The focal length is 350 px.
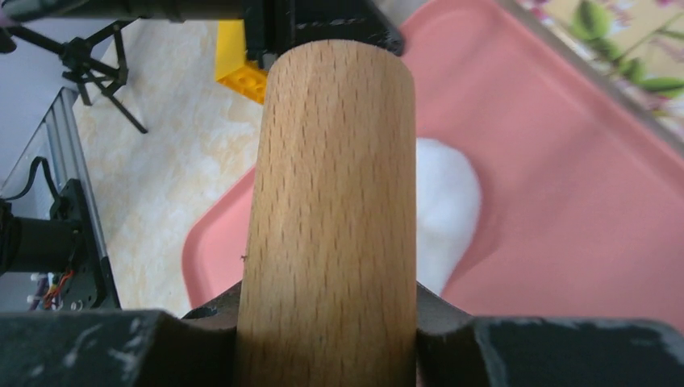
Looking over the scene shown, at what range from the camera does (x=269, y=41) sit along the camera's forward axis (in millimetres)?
184

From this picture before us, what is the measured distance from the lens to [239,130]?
12.51 inches

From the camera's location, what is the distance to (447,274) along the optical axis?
0.614ft

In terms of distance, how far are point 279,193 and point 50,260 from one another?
47.0 cm

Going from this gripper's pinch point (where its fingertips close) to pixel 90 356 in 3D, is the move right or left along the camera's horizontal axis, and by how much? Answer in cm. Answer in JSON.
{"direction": "left", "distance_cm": 1.8}

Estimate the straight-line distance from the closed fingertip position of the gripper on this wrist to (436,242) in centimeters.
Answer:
5.9

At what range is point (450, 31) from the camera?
0.22 metres

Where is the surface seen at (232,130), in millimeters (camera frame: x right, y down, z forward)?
(-102, -61, 323)

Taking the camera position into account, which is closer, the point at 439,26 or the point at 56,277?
the point at 439,26

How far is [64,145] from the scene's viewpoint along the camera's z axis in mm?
532

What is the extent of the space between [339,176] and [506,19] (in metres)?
0.19

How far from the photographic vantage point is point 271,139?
0.07m

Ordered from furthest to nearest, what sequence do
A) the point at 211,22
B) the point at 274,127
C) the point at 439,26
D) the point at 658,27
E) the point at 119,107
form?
the point at 119,107, the point at 211,22, the point at 439,26, the point at 658,27, the point at 274,127

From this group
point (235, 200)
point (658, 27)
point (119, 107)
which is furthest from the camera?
point (119, 107)

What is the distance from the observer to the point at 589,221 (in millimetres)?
165

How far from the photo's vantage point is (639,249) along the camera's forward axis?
154 mm

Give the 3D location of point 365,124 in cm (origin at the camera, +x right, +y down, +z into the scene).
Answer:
(0.5, -1.4, 6.8)

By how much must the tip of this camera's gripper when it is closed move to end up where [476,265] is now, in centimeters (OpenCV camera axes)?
(7.6, 1.7, 3.9)

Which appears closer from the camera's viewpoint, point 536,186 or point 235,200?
point 536,186

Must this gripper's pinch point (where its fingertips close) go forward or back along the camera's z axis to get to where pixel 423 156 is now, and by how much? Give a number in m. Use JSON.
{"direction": "forward", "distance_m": 0.037}

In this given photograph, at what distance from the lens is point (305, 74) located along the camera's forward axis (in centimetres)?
7.3

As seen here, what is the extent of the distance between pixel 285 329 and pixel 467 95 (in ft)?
0.64

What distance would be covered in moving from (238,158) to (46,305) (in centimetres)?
35.2

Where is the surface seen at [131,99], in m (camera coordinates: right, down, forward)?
(-0.272, -0.124, 0.445)

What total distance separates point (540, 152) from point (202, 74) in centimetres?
33.2

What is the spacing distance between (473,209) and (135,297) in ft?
1.14

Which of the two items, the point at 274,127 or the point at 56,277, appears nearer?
the point at 274,127
